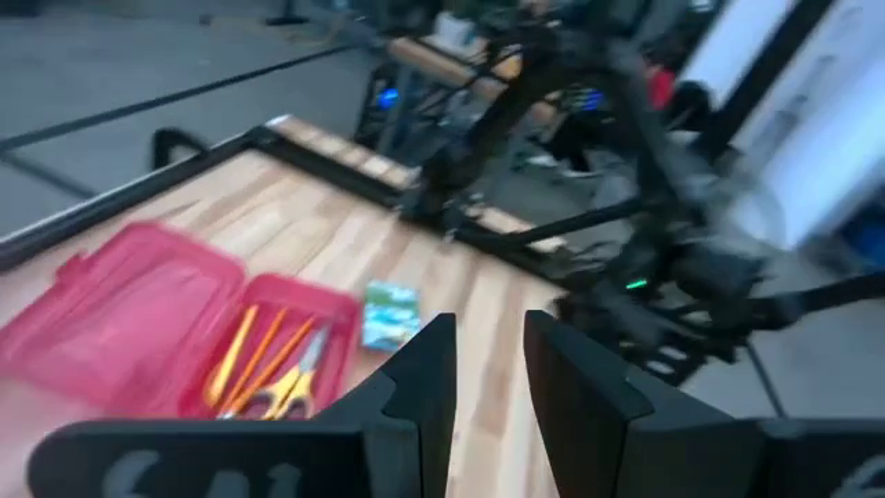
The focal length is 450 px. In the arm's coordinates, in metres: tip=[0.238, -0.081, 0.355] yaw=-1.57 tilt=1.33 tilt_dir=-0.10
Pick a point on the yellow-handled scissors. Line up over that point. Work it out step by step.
Yellow-handled scissors: pixel (286, 394)
Going straight down, the gripper lands: below the picture
Offset right in the picture ≈ -0.047 m
Offset up in the picture ≈ 0.224 m
Picture right, in the arm's axes = (cos(yaw), sin(yaw)) = (cos(-1.57), sin(-1.57)) = (0.001, -1.000)
Picture up, in the arm's axes = (-sin(yaw), cos(yaw)) = (1.000, 0.001)
Move = offset right × picture right + offset up × picture up = -0.047 × (0.001, -1.000) + 0.224 × (1.000, 0.001) = (0.224, 0.047) m
Target = tip + move = (0.238, -0.081) + (0.224, 0.047) = (0.462, -0.034) m
Length of the move = √(0.224² + 0.047²) = 0.229 m
Already lined up (within 0.02 m)? 0.229 ≥ 0.02, so no
